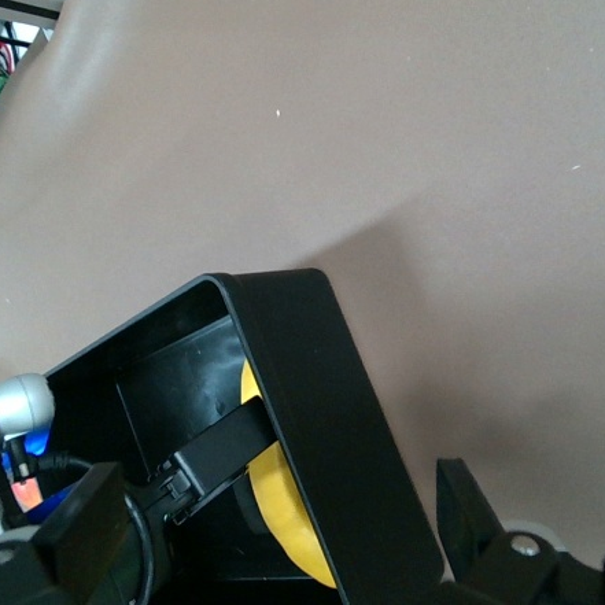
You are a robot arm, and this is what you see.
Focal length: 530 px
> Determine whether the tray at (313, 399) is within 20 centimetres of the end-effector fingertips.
Yes.
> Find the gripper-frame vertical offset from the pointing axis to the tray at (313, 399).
Down: 2.7 centimetres.
